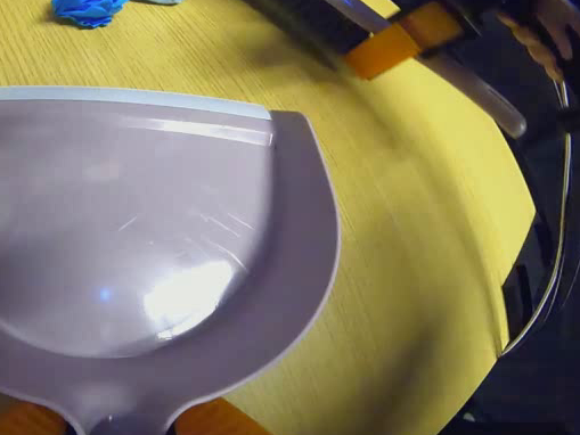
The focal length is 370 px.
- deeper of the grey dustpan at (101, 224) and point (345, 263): point (345, 263)
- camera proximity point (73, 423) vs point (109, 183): point (73, 423)
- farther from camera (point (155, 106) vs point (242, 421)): point (155, 106)
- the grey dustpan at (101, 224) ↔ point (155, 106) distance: 7.1 cm
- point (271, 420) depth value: 19.1 cm
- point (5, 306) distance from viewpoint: 10.7 cm
